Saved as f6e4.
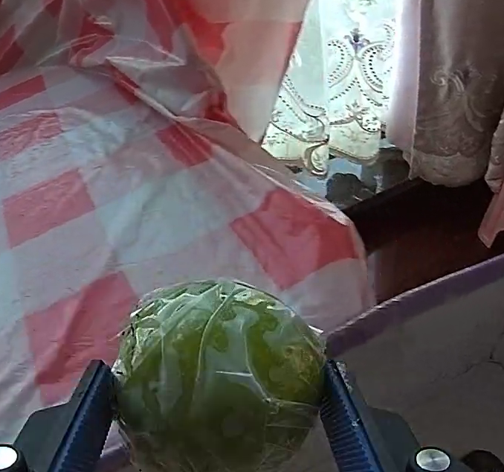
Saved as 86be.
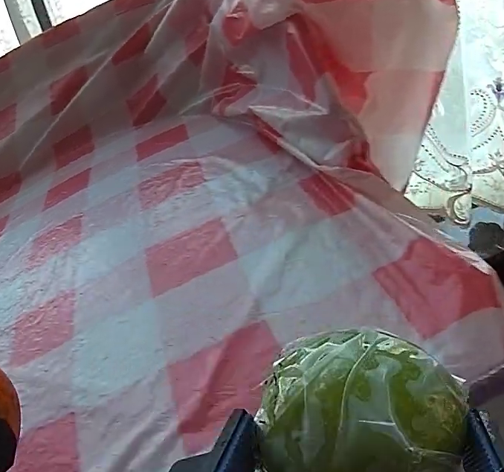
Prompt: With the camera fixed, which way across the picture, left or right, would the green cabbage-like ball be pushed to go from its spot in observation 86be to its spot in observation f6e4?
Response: Left

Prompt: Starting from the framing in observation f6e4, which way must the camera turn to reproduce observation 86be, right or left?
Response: Left

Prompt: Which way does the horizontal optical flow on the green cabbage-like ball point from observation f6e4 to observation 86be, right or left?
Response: Right

